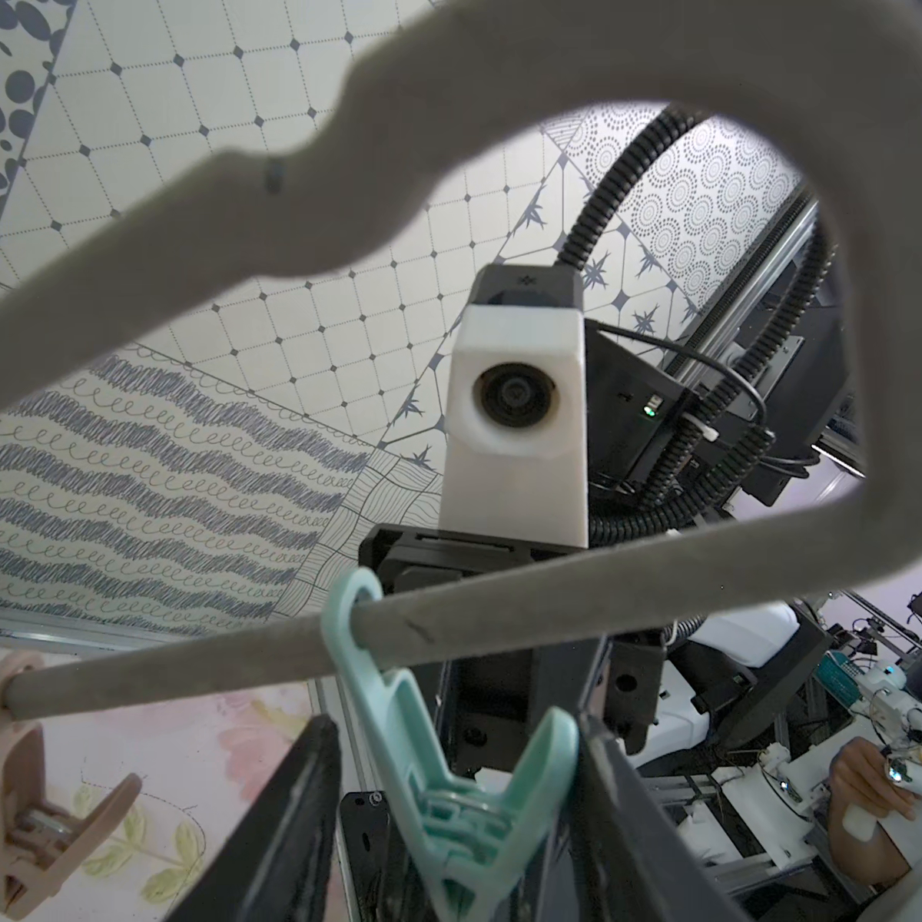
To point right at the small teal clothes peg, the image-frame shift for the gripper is down.
